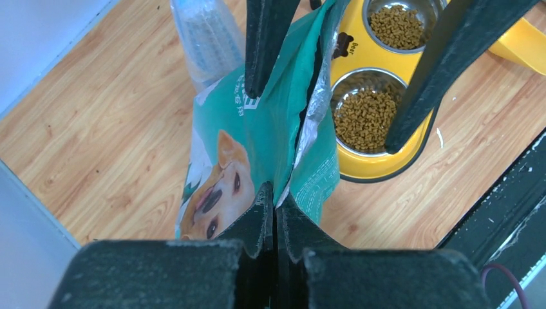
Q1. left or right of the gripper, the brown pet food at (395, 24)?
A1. right

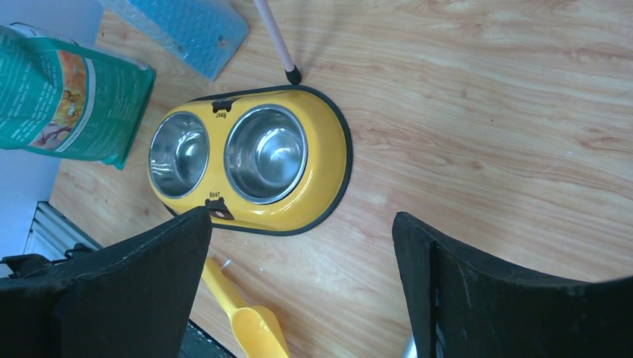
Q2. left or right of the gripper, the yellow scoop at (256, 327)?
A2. left

